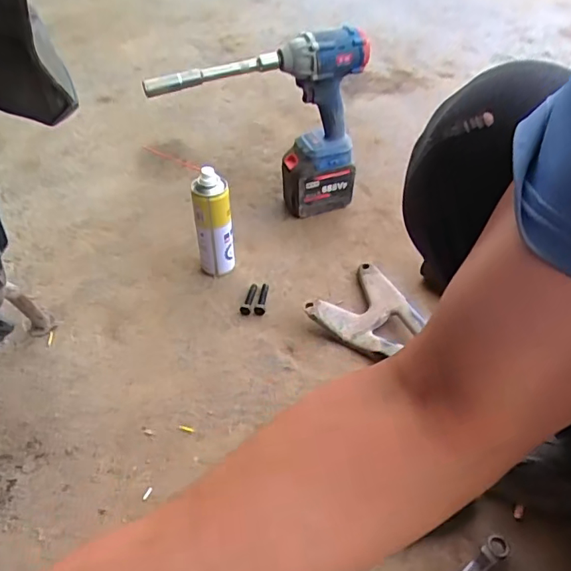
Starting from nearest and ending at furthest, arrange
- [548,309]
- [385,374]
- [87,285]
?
[548,309] → [385,374] → [87,285]

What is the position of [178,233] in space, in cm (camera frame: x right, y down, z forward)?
(-17.5, -8.6, 83.6)

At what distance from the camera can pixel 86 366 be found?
67.8 cm

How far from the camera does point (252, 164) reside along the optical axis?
1.040 m

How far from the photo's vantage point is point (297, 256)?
827 millimetres

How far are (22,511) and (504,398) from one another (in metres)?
0.513

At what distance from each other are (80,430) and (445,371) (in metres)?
0.488

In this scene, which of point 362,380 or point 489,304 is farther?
point 362,380

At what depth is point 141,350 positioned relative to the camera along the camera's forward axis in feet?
2.292

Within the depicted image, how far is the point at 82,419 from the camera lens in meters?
0.617

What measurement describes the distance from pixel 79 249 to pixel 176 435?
418mm

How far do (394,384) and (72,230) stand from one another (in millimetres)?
766

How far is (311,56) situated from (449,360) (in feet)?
1.940

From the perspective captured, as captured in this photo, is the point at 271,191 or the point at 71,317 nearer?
the point at 71,317

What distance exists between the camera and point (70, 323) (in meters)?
0.729

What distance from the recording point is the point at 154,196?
993 millimetres

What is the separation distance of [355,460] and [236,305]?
1.641ft

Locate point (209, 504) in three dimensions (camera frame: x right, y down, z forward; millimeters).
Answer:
(-43, 125, 290)

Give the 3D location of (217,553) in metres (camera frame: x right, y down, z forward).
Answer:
(-0.037, 0.146, 0.277)

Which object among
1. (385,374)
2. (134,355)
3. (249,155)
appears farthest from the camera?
(249,155)

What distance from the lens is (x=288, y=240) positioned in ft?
2.829

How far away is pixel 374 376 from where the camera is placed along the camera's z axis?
0.301m

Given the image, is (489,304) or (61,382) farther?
(61,382)
